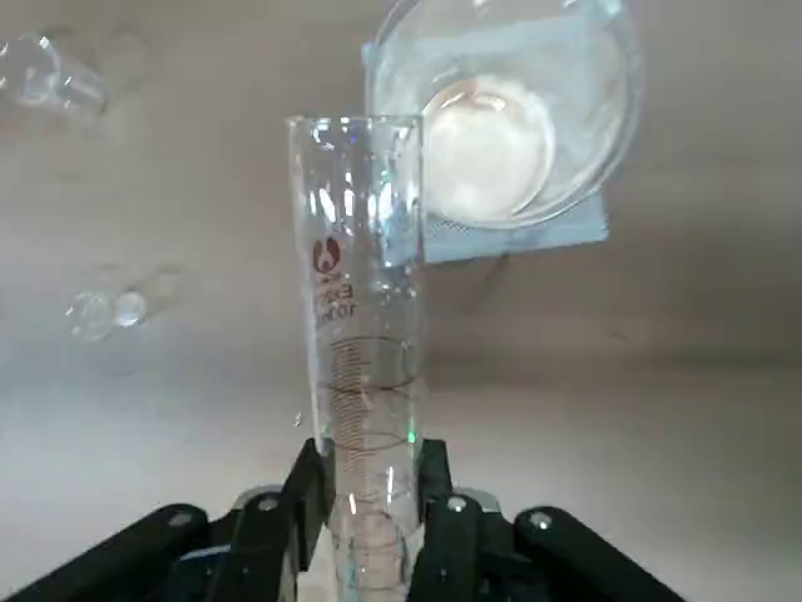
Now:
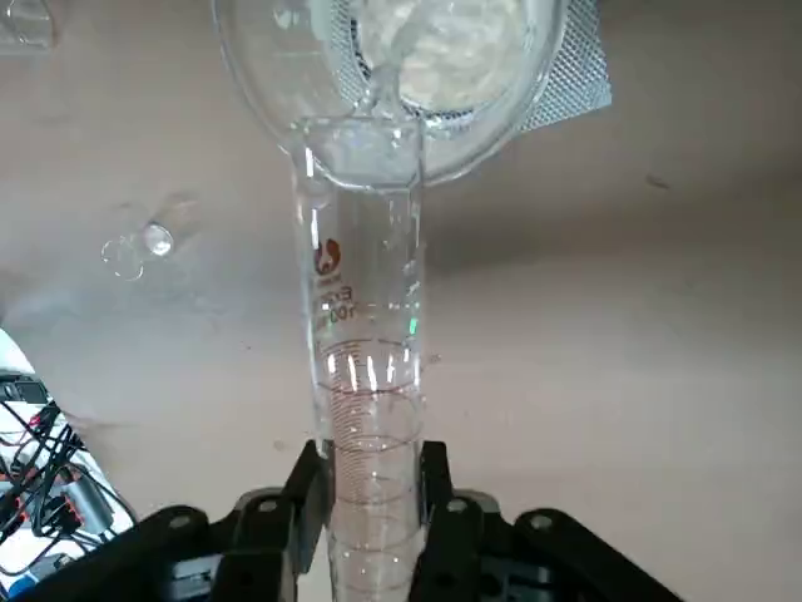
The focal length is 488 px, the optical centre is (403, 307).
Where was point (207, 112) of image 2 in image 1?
[226, 198]
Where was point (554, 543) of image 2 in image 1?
on the gripper
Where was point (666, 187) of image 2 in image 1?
[625, 339]
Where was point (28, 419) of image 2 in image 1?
out of view
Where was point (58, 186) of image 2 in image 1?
[42, 235]
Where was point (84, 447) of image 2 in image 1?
out of view
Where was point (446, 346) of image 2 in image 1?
hidden
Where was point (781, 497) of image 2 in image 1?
out of view
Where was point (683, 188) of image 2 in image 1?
[639, 342]
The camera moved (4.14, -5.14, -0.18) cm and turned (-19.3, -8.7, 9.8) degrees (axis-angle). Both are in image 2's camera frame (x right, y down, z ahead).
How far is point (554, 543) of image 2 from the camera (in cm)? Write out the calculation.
Match in image 1: it moves with the camera, so can't triangulate
Estimated depth ≈ 9.4 cm
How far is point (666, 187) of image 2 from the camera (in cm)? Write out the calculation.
Match in image 1: (625, 339)
Lens distortion: small
With the camera's turn undone = (625, 339) rotated by (19.3, 8.7, -9.8) degrees = (724, 115)
Shift in y = 115 - 187 = -72 px
Pixels from centre = 115 - 307 = -192 px
Depth = (focal length * move down - pixels from centre * move ahead) / shift = (488 * (-5.14) - (-192) * (-0.18)) / (-72) = (-2508.32 - 34.56) / (-72) = -2542.88 / (-72) = 35.3 cm
